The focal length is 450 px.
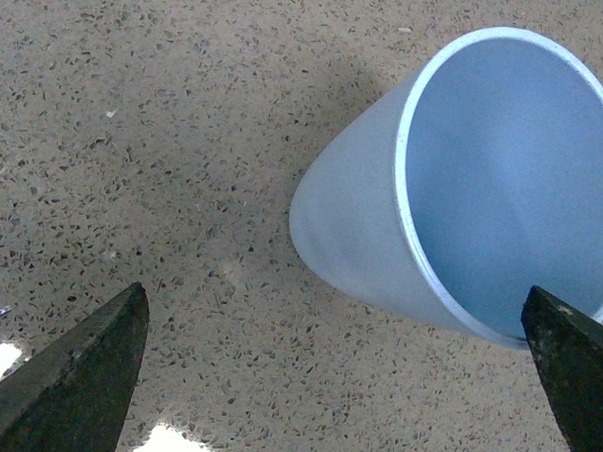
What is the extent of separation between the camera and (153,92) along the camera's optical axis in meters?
0.179

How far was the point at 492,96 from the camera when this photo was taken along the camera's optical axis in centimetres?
13.9

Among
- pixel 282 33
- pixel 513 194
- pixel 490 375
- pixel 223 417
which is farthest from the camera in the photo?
pixel 490 375

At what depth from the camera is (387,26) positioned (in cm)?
22.9

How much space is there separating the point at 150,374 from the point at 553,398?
0.134 m

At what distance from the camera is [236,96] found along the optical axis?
0.634ft

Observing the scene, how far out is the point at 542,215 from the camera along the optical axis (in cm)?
14.6

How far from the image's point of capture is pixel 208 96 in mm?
188

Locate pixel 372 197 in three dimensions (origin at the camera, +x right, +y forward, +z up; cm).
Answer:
(1.7, 10.6, 0.7)

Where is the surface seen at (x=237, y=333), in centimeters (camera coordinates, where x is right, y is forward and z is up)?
(-2.6, 18.3, -4.4)

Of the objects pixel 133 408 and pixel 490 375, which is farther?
pixel 490 375

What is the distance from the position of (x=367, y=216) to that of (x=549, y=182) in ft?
0.241

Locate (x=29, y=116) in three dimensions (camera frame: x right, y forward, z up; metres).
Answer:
(-0.099, 0.161, 0.040)

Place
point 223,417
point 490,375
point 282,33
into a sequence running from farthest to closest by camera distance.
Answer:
point 490,375 > point 282,33 > point 223,417

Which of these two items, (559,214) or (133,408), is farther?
(133,408)

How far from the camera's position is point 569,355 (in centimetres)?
8.7

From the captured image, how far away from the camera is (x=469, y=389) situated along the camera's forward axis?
0.225 metres

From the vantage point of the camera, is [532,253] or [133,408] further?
[133,408]

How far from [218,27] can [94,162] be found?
8.0 cm

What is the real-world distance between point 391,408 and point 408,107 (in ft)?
0.511

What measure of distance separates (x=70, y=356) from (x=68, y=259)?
99mm

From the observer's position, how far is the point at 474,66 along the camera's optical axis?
123 millimetres

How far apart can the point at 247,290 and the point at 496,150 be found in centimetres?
10.8
